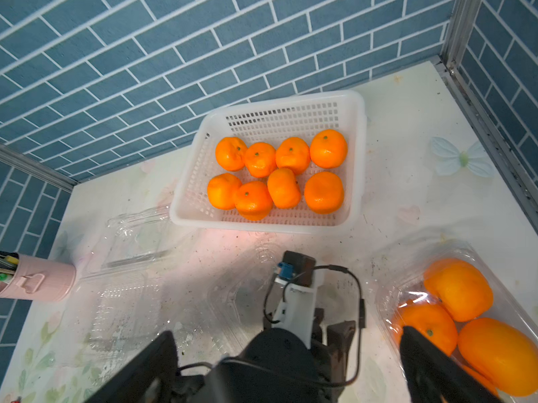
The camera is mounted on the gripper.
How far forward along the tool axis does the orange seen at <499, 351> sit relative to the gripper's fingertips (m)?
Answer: about 0.096 meters
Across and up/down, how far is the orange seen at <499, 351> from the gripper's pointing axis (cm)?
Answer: 23.9 centimeters to the right / 15.6 centimeters down
